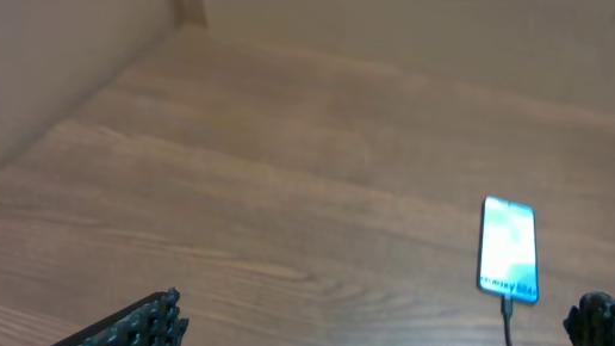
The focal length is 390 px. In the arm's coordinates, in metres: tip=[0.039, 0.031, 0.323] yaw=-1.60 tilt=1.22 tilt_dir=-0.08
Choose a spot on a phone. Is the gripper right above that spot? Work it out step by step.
Phone: pixel (505, 278)
Where the gripper would land: below the picture
Error right in the picture ≈ 0.227 m
Error up in the picture ≈ 0.206 m
Picture right, in the arm's axes = (cos(yaw), sin(yaw)) = (cos(-1.60), sin(-1.60)) = (-0.029, -1.000)
Picture up, in the arm's axes = (-sin(yaw), cos(yaw)) = (1.000, -0.029)
Move = error right * picture right + error up * picture up = 0.227 * (-0.029, -1.000) + 0.206 * (1.000, -0.029) = (0.199, -0.233) m
New position = tip + move = (0.039, 0.031) + (0.199, -0.233) = (0.238, -0.202) m
Length of the move = sqrt(0.199^2 + (-0.233)^2) = 0.306 m
Lined up (within 0.02 m)? 0.306 >= 0.02, so no
